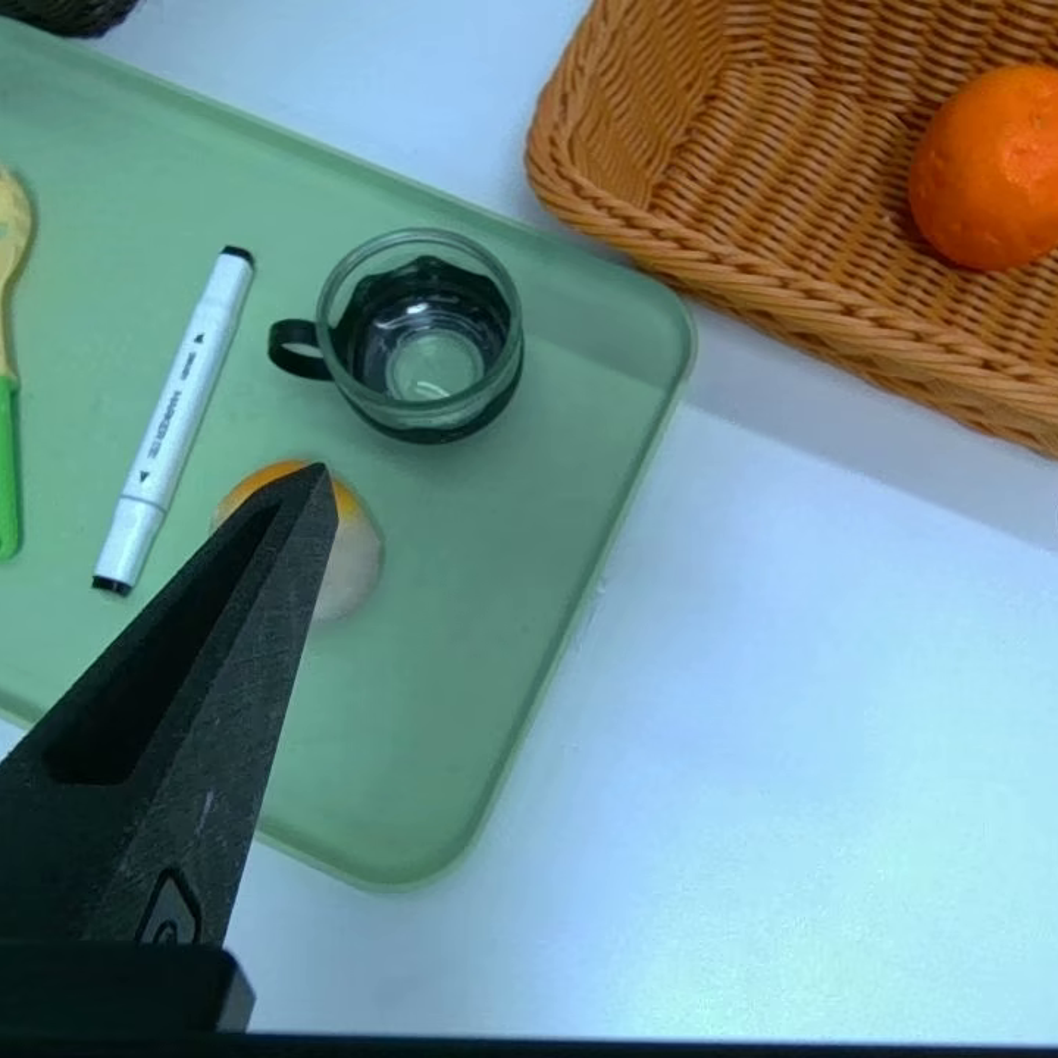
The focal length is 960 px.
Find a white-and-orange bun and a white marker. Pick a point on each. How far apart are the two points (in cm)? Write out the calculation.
White-and-orange bun: at (360, 567), depth ~ 35.5 cm
White marker: at (152, 482), depth ~ 36.9 cm
Offset across the image ~ 9.1 cm
Depth offset = 36.9 - 35.5 = 1.4 cm
Distance = sqrt(offset across the image**2 + depth offset**2) = sqrt(9.1**2 + 1.4**2) = 9.2 cm
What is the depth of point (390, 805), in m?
0.353
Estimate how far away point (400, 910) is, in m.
0.344
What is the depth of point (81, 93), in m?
0.434
